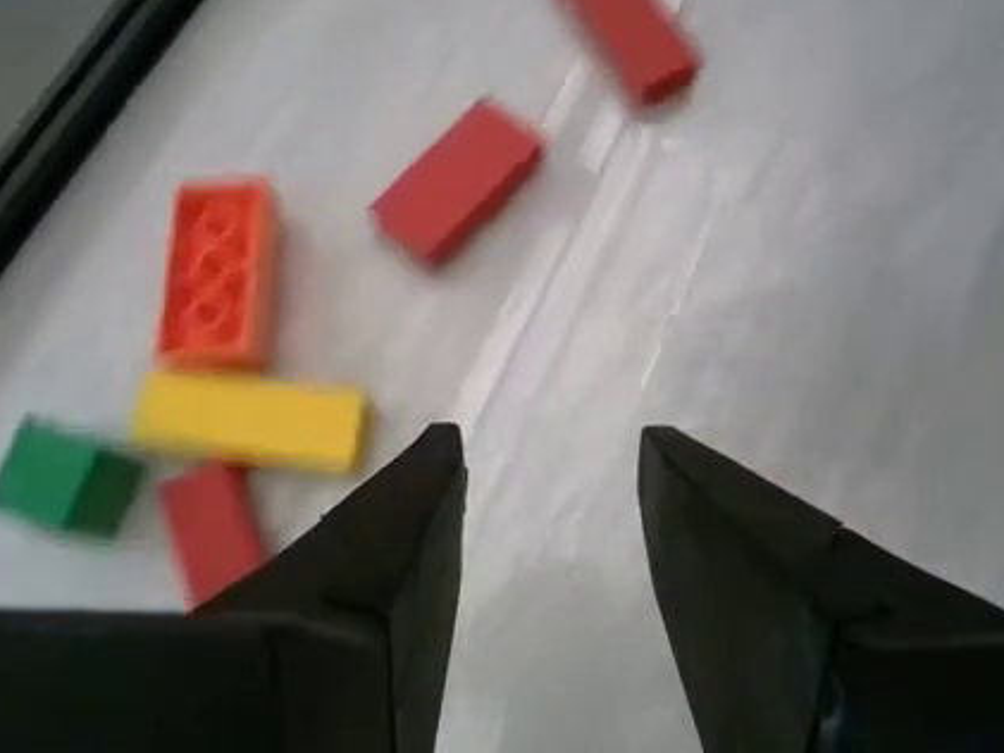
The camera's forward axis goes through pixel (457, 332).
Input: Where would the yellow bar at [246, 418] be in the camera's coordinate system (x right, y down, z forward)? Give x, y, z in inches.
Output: (-2.7, 1.1, 9.8)
